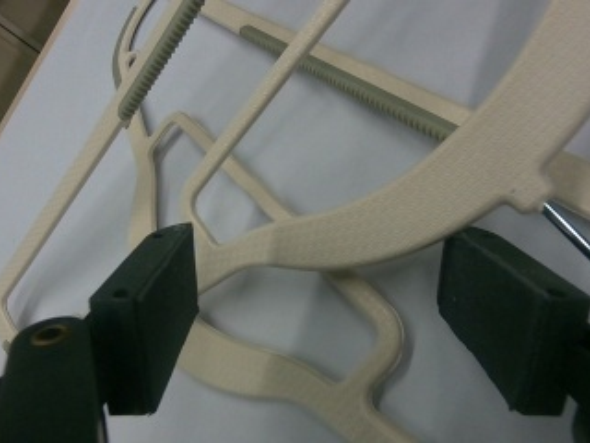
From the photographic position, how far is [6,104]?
53.47 inches

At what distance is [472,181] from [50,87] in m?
0.35

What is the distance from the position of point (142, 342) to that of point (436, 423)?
0.07 metres

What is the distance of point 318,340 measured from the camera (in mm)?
124

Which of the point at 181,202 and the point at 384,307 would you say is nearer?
the point at 384,307

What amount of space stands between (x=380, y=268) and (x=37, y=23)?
5.650 feet

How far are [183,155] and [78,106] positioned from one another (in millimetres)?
136

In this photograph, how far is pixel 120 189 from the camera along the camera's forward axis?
0.21 m

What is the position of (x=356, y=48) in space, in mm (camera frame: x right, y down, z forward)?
(25, -69, 160)

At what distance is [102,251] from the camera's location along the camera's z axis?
198 mm

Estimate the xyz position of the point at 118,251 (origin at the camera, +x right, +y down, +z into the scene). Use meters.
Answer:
(-0.085, 0.015, 0.191)

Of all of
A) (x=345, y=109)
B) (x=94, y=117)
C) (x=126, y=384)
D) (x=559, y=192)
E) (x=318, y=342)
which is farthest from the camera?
(x=94, y=117)

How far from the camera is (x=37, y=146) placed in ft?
0.94

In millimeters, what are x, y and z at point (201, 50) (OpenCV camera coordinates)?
(-51, -94, 219)

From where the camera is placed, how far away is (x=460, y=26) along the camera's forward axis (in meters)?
0.14

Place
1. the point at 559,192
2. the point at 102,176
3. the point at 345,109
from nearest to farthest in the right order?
1. the point at 559,192
2. the point at 345,109
3. the point at 102,176

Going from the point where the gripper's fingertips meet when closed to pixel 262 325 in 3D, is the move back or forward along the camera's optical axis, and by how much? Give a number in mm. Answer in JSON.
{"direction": "forward", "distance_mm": 22}

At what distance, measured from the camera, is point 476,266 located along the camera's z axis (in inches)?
3.14

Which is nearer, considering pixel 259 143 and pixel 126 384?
pixel 126 384

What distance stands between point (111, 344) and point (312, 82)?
0.432ft

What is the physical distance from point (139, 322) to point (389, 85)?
114 millimetres

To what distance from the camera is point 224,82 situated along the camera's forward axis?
197mm

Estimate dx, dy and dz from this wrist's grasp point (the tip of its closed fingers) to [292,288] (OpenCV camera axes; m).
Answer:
(-0.008, 0.015, 0.021)

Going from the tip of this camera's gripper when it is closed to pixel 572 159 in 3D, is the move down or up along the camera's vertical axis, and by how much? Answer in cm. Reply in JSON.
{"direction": "up", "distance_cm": 2.3}

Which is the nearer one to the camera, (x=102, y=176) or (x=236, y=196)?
(x=236, y=196)

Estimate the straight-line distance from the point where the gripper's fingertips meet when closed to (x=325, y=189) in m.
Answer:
0.04

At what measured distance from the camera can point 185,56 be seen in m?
0.23
